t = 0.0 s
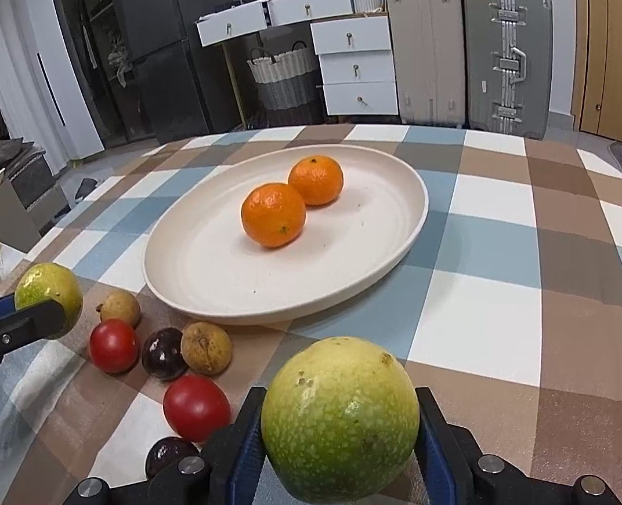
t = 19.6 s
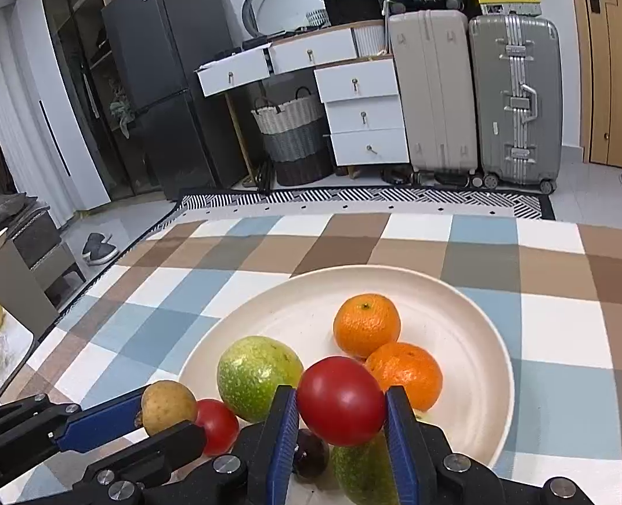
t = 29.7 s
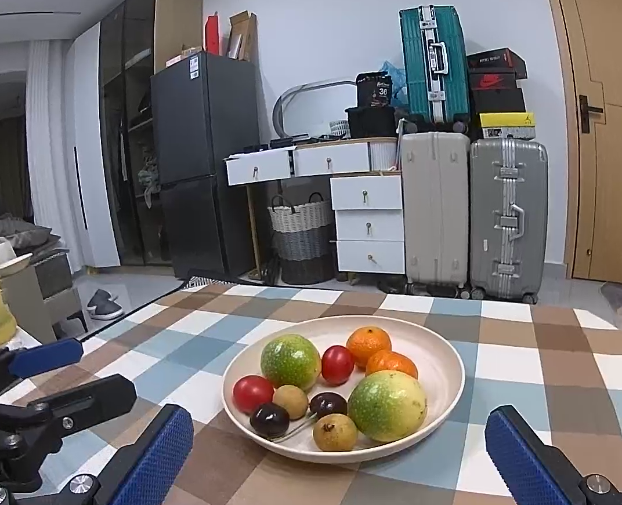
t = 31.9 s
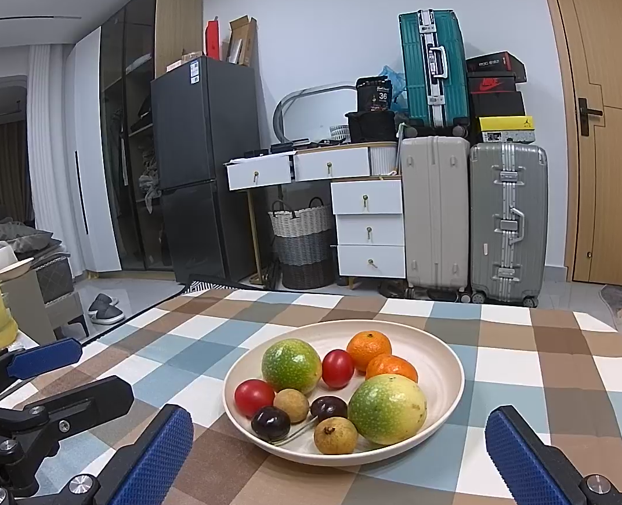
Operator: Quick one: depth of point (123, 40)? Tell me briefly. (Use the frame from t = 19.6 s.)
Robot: The estimated depth of point (123, 40) from the camera is 161.9 centimeters.
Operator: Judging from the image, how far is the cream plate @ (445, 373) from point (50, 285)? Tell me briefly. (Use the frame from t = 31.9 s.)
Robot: From the cream plate @ (445, 373) to point (50, 285) it is 186.5 centimeters.
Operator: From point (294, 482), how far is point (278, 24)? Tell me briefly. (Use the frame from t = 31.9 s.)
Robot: The distance of point (294, 482) from point (278, 24) is about 258.0 centimeters.
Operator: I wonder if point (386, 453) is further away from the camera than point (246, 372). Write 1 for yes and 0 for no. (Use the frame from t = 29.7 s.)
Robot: 0
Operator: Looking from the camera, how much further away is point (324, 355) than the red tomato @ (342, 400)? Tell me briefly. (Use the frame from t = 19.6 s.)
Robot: The front-to-back separation from the red tomato @ (342, 400) back to point (324, 355) is 12.0 centimeters.
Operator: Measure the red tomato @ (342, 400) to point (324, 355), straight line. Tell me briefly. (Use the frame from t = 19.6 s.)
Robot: The distance from the red tomato @ (342, 400) to point (324, 355) is 12.2 centimeters.
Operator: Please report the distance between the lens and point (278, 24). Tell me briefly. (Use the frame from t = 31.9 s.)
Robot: The range from the camera to point (278, 24) is 208.9 centimeters.
